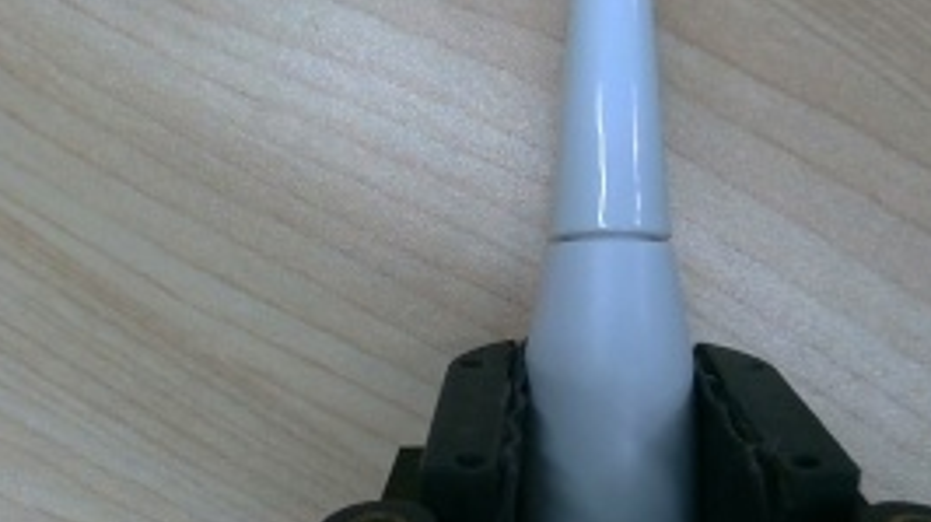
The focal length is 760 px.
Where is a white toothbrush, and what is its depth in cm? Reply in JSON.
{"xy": [607, 289], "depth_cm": 8.4}
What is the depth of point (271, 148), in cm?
11.1
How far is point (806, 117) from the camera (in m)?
0.110
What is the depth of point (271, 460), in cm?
11.2
